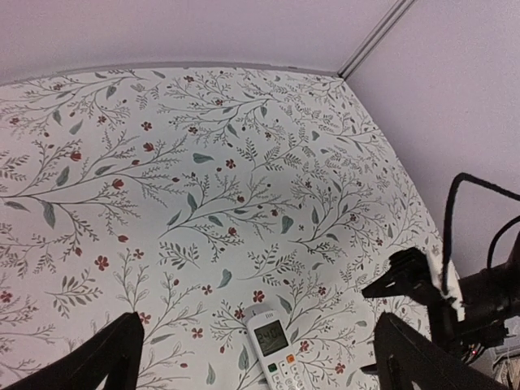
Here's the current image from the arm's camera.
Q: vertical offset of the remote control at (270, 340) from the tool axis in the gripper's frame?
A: It's 19.9 centimeters down.
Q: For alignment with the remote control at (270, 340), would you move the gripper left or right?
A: Right, I think.
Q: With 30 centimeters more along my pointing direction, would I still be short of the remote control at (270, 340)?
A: No.
